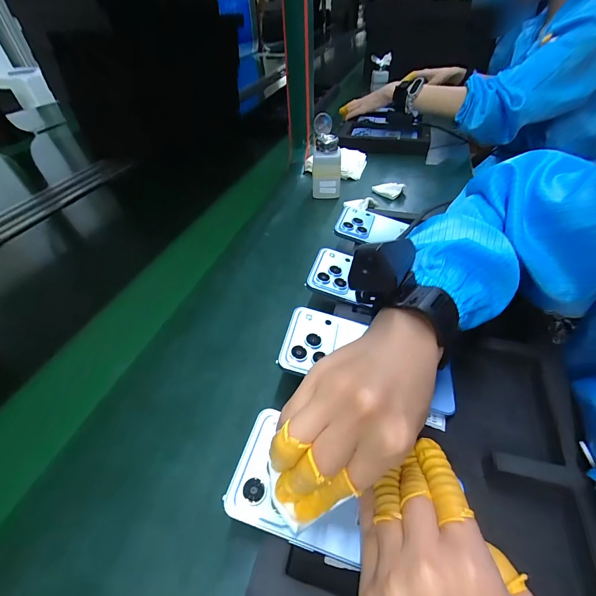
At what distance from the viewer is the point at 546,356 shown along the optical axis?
292mm

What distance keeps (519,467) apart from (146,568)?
0.28 m

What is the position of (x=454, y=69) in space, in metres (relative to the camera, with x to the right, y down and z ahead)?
(0.454, -0.662, 0.919)

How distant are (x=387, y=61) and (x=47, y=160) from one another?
1.83 m

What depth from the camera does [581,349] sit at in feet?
0.95

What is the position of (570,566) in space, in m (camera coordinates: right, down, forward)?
(0.175, 0.172, 0.195)

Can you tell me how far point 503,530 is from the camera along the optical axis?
0.712ft

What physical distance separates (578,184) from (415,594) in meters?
0.29

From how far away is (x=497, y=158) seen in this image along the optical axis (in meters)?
0.83

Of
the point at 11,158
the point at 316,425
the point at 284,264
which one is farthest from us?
the point at 11,158

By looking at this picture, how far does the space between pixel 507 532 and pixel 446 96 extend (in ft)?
2.66

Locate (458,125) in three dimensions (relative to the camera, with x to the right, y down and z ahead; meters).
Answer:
(0.349, -0.374, 0.686)

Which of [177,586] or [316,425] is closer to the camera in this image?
[316,425]

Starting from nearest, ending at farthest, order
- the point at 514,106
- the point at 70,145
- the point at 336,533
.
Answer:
the point at 336,533 < the point at 514,106 < the point at 70,145

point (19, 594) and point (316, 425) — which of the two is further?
point (19, 594)

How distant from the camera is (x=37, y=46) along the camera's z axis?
1.10m

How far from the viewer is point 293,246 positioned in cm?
49.5

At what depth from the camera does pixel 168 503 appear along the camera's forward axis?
0.794 ft

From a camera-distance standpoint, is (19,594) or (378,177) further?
(378,177)

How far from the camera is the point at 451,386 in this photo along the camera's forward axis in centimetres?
27.5

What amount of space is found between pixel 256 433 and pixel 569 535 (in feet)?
0.74

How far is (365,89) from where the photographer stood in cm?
109.5

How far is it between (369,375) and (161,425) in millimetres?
211
